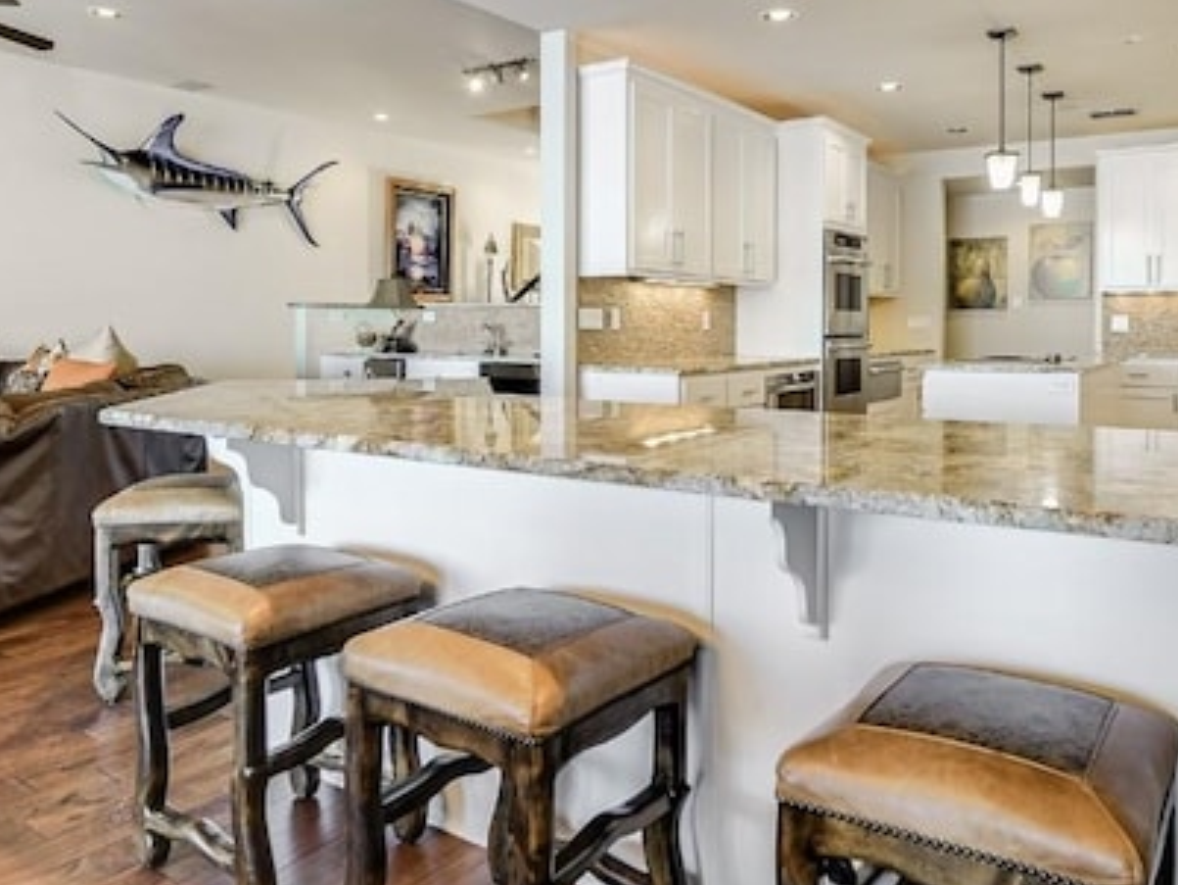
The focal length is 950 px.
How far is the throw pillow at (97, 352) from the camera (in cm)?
503.1
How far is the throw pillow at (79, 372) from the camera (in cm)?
450.0
